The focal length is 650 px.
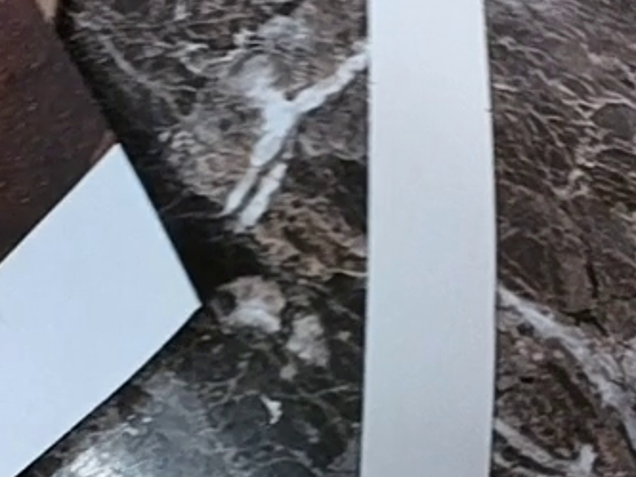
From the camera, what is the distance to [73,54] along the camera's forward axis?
16.8 centimetres

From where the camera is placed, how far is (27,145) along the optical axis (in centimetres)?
15.9

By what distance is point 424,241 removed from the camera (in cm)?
12.7

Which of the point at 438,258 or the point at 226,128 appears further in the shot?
the point at 226,128

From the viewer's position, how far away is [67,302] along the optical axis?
5.64 inches

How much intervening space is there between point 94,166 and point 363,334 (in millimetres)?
75

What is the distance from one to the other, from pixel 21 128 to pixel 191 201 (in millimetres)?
57

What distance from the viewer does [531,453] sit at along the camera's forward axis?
0.369 feet

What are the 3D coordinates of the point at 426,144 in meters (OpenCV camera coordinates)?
(0.022, -0.019, 0.131)

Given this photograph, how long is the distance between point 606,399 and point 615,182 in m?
0.041

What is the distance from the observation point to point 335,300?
0.429 ft

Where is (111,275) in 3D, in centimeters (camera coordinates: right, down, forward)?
(-4.6, 0.8, 14.0)

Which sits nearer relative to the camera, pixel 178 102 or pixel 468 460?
pixel 468 460

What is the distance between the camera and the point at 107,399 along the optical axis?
14.3 cm

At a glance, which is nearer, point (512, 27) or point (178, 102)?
point (512, 27)

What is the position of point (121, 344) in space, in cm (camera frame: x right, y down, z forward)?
(-4.3, 2.3, 13.7)

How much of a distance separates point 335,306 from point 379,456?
31mm

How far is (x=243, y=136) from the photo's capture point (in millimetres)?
145

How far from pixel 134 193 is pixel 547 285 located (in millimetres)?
90

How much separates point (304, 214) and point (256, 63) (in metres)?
0.039

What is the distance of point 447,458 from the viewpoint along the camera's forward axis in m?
0.117
